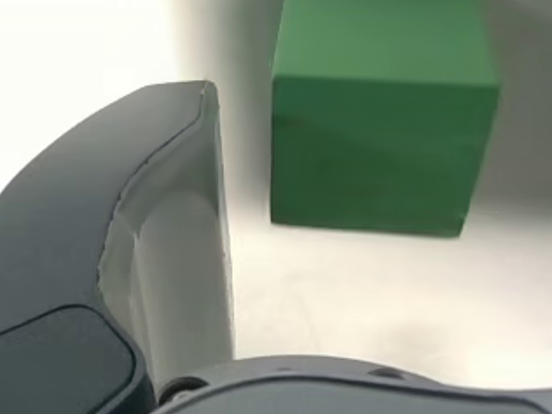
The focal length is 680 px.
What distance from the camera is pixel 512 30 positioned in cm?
15.4

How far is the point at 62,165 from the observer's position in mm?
94

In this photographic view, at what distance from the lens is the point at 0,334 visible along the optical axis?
7.2 centimetres

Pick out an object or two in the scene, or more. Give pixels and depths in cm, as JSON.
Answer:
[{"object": "green cube", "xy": [381, 109], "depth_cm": 12.2}]

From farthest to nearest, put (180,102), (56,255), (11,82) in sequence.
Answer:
1. (11,82)
2. (180,102)
3. (56,255)

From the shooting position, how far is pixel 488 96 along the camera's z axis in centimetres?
11.9

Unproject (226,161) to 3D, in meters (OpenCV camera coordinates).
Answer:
(-0.014, -0.013, 0.191)

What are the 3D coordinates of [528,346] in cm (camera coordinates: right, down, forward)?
(8.3, 4.6, 23.8)

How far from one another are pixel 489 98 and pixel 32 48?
0.113 m

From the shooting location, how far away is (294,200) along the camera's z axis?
0.454ft

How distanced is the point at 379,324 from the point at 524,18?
0.391 ft

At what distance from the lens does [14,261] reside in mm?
80

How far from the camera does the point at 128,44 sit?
0.165 metres

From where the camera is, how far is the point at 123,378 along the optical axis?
0.068 m

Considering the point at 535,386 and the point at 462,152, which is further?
the point at 535,386

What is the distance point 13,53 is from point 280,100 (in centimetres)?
8.6

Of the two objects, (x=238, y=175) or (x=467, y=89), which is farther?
(x=238, y=175)
